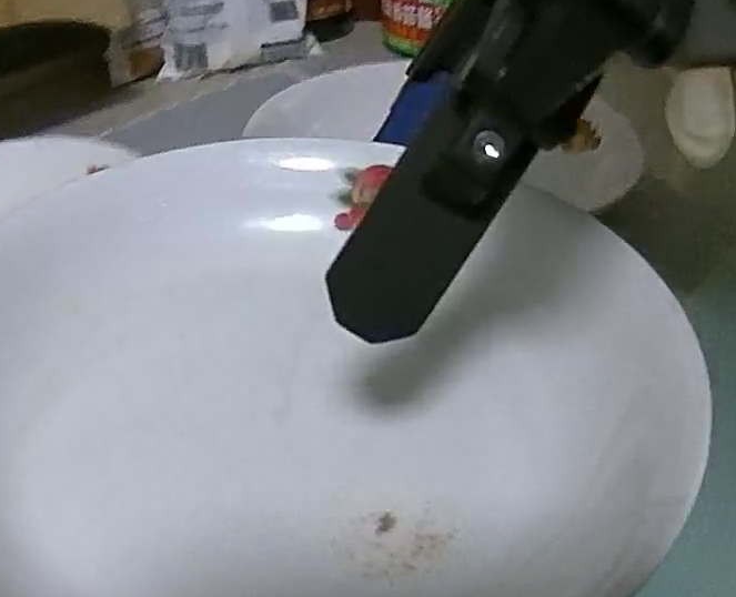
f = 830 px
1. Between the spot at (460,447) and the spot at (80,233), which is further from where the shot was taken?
The spot at (80,233)
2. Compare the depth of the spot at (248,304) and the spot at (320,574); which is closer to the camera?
The spot at (320,574)
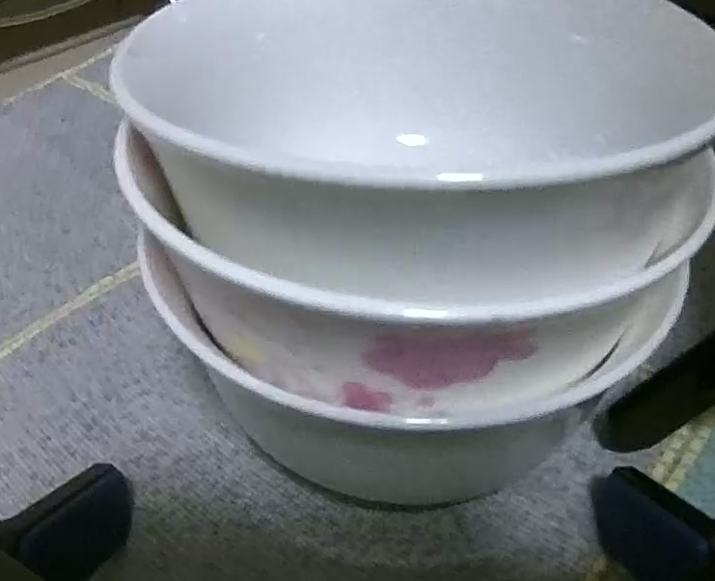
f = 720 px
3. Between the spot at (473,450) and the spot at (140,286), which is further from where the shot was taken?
The spot at (140,286)
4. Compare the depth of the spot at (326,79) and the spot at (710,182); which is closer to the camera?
The spot at (710,182)
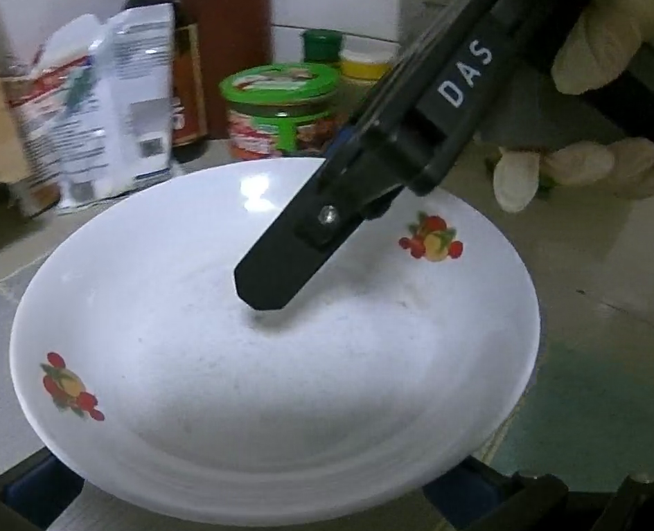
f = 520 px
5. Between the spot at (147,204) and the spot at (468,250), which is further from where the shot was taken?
The spot at (147,204)
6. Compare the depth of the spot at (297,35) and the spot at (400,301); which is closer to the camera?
The spot at (400,301)
